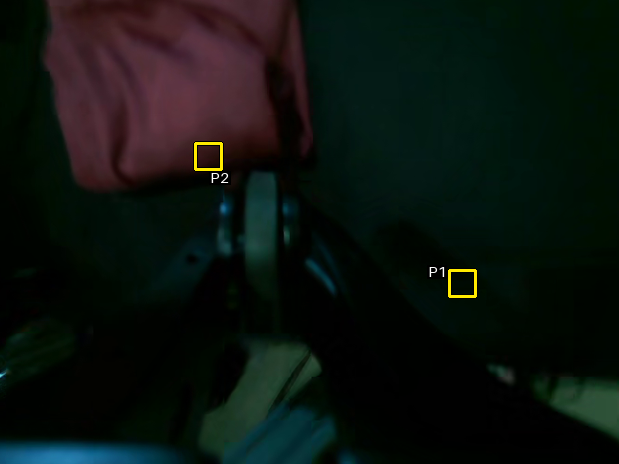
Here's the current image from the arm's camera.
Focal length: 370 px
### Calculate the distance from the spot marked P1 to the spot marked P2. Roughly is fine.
16 cm

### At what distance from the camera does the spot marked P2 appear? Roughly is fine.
23 cm

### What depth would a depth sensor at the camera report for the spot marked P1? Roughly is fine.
18 cm

